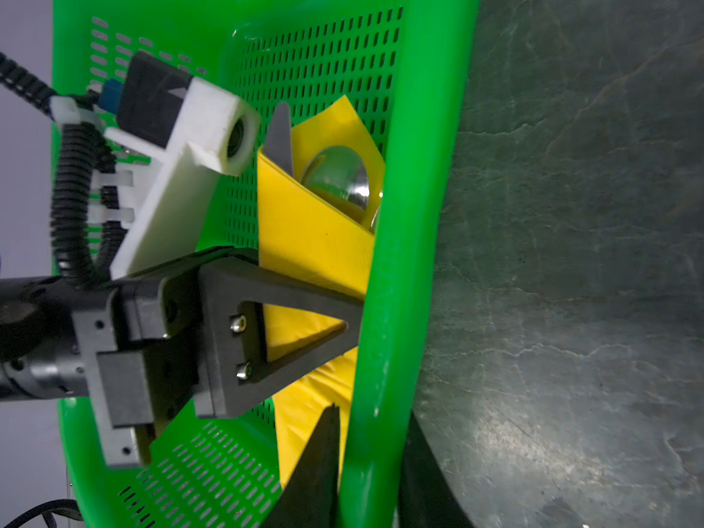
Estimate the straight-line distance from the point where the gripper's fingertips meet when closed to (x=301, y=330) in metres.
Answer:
0.061

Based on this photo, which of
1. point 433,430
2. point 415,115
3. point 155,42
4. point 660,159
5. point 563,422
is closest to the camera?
point 415,115

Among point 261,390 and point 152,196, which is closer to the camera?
point 152,196

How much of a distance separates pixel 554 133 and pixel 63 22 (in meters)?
0.341

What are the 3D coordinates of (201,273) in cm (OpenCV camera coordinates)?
(-6.1, 0.3, 12.5)

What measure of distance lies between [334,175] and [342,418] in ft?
0.393

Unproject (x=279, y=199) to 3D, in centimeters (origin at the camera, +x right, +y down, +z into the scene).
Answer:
(-3.3, -2.8, 13.7)

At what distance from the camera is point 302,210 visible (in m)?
0.138

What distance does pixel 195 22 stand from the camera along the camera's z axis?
0.791 feet

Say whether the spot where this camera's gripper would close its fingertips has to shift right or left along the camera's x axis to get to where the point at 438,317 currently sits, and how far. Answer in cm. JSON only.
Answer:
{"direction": "right", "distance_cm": 4.4}

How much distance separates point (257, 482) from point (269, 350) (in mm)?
148

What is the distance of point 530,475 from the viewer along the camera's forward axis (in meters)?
0.142

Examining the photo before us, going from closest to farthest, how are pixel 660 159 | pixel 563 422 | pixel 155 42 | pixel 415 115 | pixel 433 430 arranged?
1. pixel 415 115
2. pixel 660 159
3. pixel 563 422
4. pixel 433 430
5. pixel 155 42

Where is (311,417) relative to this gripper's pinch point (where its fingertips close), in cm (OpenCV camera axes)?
(-2.5, 2.8, 6.3)

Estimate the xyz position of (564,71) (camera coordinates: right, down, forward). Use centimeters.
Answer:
(9.3, -7.9, 12.2)

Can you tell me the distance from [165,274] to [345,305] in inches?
2.90

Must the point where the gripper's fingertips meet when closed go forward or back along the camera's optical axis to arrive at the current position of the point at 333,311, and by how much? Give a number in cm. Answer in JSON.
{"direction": "forward", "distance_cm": 4.6}

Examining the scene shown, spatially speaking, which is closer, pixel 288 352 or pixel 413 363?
pixel 413 363

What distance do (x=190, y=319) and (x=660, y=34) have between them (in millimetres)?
209

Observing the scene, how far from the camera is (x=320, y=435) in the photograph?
0.080 meters

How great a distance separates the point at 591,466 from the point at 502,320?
0.219 ft

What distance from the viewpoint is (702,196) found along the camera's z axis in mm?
101

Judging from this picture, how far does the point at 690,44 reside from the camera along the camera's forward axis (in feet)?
0.328

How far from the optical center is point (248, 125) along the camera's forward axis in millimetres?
138

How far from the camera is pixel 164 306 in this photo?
0.346 ft

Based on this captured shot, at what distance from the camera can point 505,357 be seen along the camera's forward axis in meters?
0.144

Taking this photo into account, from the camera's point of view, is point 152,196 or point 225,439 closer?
point 152,196
